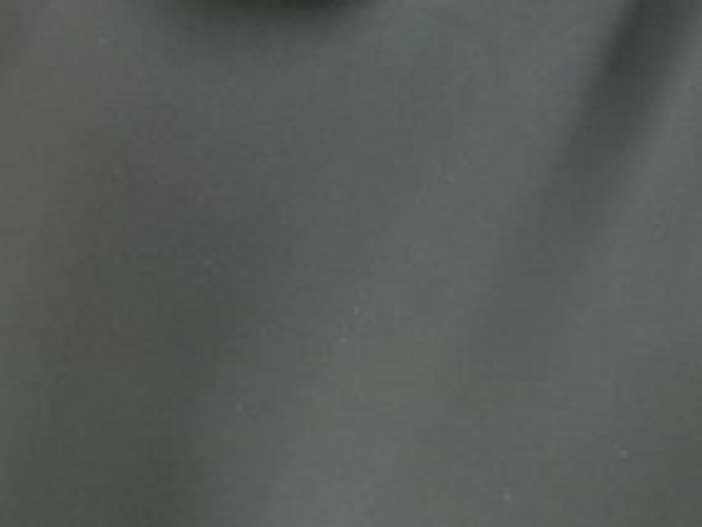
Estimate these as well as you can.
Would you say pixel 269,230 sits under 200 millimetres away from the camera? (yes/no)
No.
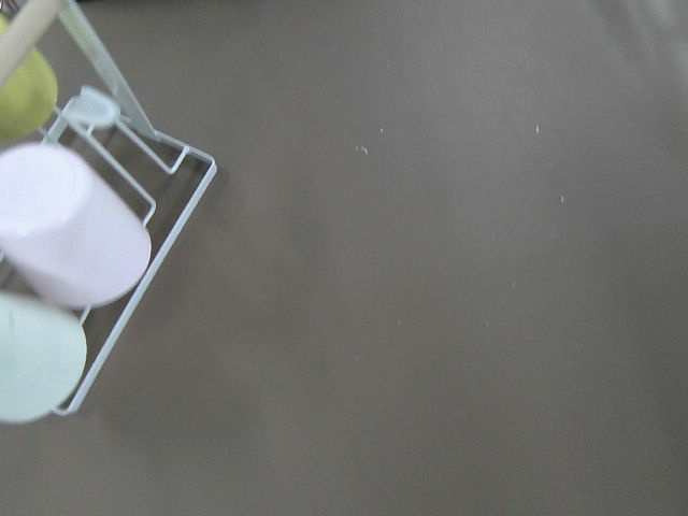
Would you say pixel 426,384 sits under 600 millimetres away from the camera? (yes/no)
Yes.
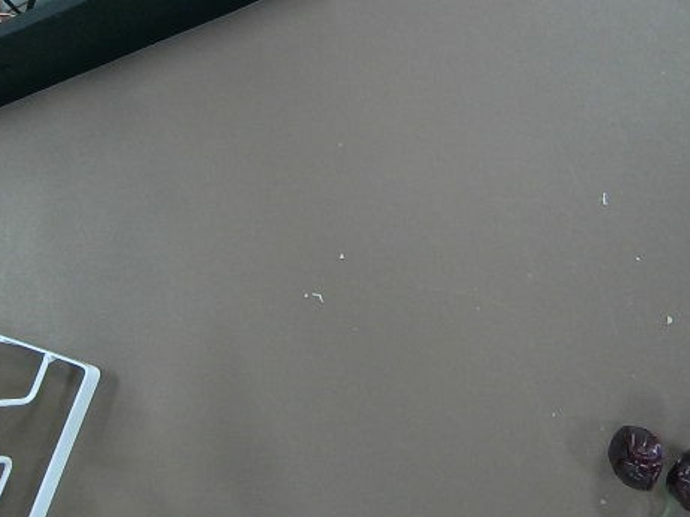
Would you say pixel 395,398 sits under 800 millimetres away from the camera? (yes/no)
Yes.
